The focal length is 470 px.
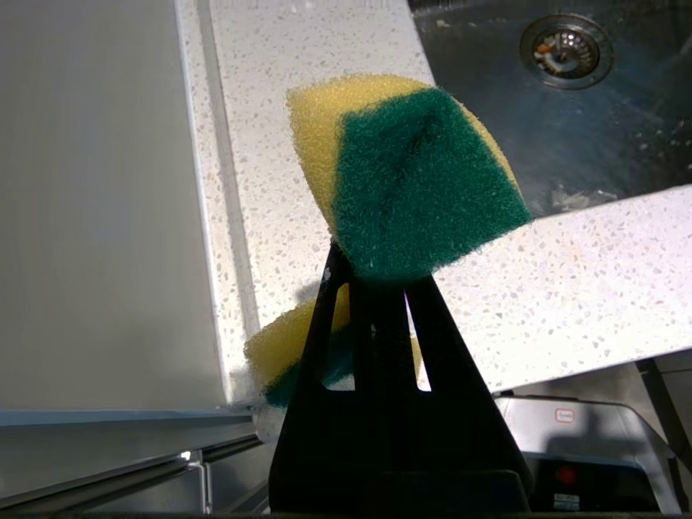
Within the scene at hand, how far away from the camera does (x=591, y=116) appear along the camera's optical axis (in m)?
0.595

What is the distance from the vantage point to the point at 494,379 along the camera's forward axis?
0.924ft

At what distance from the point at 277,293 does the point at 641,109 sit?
563 mm

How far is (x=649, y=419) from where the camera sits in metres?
1.021

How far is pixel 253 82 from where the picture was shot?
311 mm

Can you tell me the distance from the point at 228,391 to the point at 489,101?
1.656ft

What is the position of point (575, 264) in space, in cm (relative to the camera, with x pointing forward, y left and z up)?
(30.0, -14.6, -0.4)

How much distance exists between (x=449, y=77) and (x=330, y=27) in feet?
1.040

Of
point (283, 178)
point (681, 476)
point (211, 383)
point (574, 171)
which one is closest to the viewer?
point (211, 383)

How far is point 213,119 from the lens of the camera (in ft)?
0.946

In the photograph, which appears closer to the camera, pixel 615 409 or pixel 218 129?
pixel 218 129

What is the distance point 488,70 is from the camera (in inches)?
24.10

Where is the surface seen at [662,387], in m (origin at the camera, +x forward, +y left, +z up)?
(1.013, -0.684, -0.277)

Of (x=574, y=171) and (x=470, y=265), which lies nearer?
(x=470, y=265)

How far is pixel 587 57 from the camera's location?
0.626 m

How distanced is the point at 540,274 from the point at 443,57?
0.424 meters

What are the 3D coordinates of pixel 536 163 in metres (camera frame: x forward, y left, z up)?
(0.565, -0.229, 0.115)

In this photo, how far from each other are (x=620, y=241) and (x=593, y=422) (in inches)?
30.25

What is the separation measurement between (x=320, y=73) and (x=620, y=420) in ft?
3.079

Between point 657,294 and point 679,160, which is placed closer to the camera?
point 657,294

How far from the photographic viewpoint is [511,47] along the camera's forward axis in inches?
24.90

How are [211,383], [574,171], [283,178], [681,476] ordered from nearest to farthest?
1. [211,383]
2. [283,178]
3. [574,171]
4. [681,476]

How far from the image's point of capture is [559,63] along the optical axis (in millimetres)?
625
